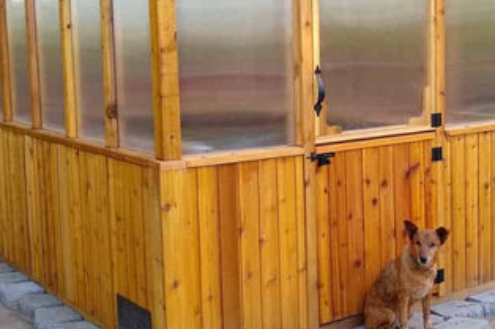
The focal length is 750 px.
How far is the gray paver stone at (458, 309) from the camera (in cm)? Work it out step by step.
Edge pixels: (432, 309), (482, 308)
Physical size ≈ 31.4 cm
Size in pixels = sqrt((482 - 432)^2 + (309 - 308)^2) = 50 px
Distance from the camera = focal length * physical size / size in pixels = 750 * 31.4 / 50 = 471.0 cm
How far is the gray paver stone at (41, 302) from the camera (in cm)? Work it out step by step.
Edge pixels: (20, 315), (53, 295)
Physical size ≈ 25.2 cm
Size in pixels = sqrt((53 - 20)^2 + (315 - 295)^2) = 39 px
Distance from the camera = focal length * physical size / size in pixels = 750 * 25.2 / 39 = 484.6 cm
